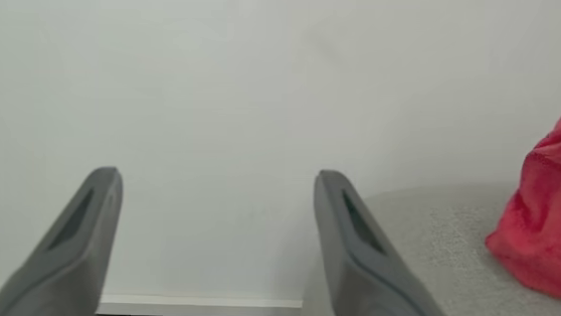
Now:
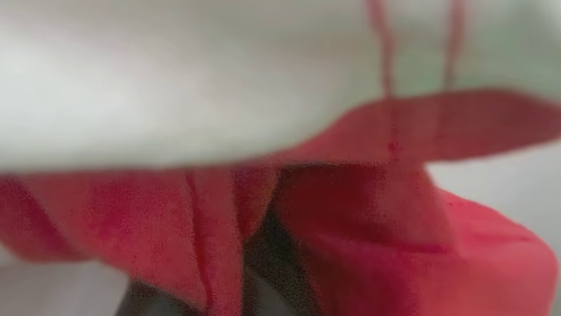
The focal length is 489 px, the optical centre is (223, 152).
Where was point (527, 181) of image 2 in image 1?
[405, 102]
